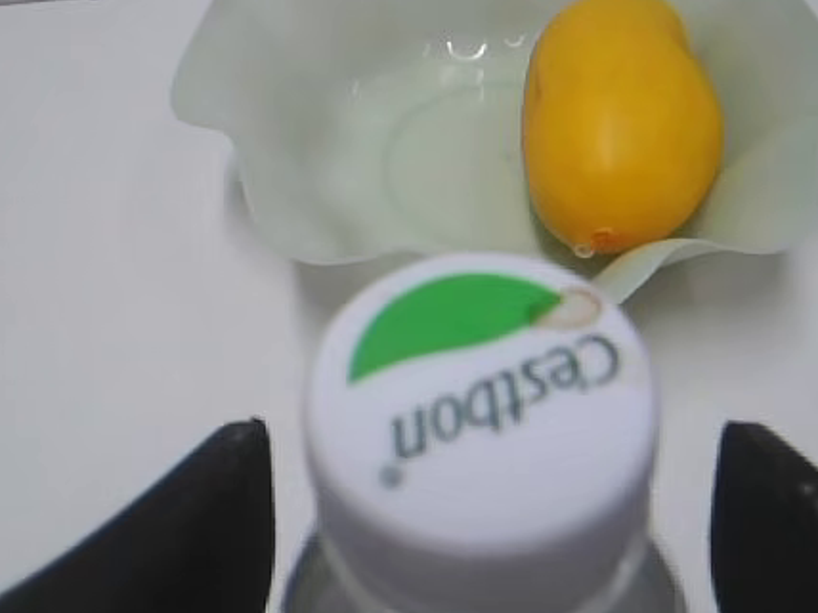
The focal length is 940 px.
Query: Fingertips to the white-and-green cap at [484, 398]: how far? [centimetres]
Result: Around 4.0 centimetres to the white-and-green cap at [484, 398].
